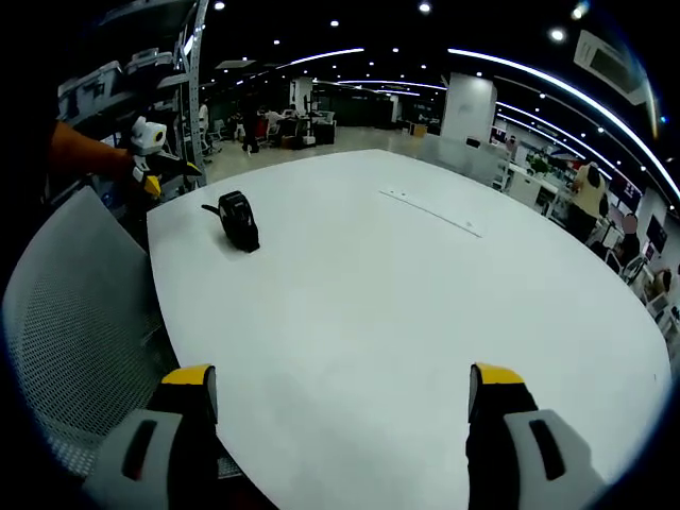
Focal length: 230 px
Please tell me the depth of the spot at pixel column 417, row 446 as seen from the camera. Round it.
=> 15cm
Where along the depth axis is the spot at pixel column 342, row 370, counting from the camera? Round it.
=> 22cm
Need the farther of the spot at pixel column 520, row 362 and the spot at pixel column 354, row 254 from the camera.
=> the spot at pixel column 354, row 254
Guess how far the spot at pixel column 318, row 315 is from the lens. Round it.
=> 27cm
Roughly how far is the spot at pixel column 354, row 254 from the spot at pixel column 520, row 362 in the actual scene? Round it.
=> 31cm
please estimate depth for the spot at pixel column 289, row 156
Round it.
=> 369cm
